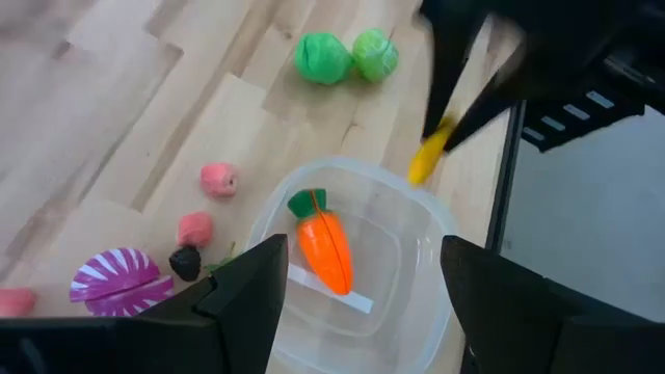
**Question:** After the wrist spins the camera half a turn around its viewing axis, where would the dark berry be relative to the veined green ball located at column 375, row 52: left or right?
**Answer:** right

**Question:** If arms enter from the left and right edges of the photo and the nearer arm always does the grasp, should the left arm take the dark berry?
**Answer:** yes

**Question:** Would the dark berry overhang the gripper more than the veined green ball does?
**Answer:** no

**Question:** If the veined green ball and the dark berry were each laid flat in a case, which would need the longer case, the dark berry or the veined green ball?
**Answer:** the veined green ball

